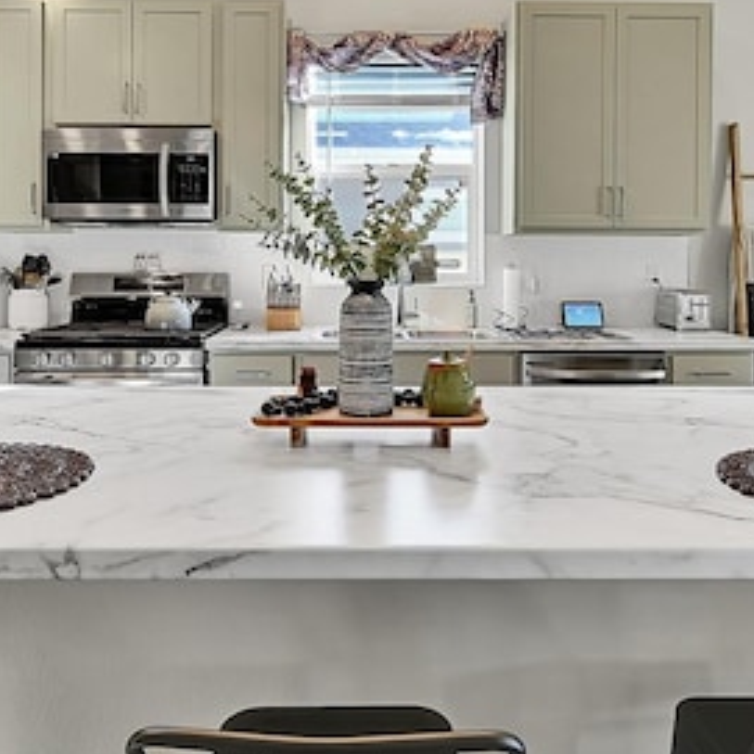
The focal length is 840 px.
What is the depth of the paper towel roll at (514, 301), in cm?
404.3
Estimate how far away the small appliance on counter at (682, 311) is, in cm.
398.2
